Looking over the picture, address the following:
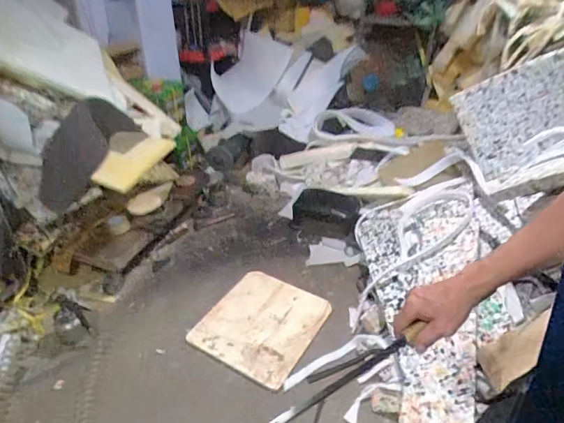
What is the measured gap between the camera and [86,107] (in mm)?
1472

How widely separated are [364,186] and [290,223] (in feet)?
1.54

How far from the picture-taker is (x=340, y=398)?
140.0 centimetres

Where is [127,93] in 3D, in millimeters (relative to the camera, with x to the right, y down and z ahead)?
(-693, -527, 1847)

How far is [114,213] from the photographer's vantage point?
1.90 meters

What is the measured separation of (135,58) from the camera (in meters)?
2.28

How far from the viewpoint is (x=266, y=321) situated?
167.9cm

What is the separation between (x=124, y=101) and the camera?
73.84 inches

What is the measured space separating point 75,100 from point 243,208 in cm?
115.9

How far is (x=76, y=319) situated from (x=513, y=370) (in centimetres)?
151.0

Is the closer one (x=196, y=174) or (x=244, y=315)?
(x=244, y=315)

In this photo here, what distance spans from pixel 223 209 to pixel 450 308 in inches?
76.91

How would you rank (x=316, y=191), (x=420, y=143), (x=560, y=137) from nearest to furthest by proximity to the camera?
1. (x=560, y=137)
2. (x=316, y=191)
3. (x=420, y=143)

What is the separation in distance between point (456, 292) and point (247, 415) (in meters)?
1.04

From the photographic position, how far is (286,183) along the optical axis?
2604 mm

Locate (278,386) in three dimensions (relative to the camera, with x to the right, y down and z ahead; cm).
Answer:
(-1.1, 61.2, 144.1)

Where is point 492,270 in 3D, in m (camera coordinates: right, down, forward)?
(0.274, 0.077, 0.535)

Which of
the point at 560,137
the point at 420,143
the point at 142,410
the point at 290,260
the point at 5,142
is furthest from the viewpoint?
the point at 420,143

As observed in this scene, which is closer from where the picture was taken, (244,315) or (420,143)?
(244,315)

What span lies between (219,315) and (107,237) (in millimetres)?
615

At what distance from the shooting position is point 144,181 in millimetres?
1948

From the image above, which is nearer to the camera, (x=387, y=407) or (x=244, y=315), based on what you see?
(x=387, y=407)

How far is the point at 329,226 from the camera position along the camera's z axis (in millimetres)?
2165
